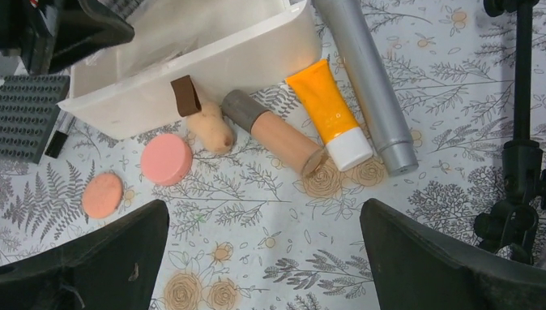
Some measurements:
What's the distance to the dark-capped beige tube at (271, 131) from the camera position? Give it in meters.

0.325 m

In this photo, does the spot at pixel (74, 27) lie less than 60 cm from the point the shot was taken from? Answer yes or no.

yes

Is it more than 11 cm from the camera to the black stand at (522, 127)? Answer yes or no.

yes

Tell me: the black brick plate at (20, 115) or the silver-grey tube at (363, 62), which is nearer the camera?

the silver-grey tube

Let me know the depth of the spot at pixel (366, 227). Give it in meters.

0.143 m

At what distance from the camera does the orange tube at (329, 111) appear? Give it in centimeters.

32.4 cm

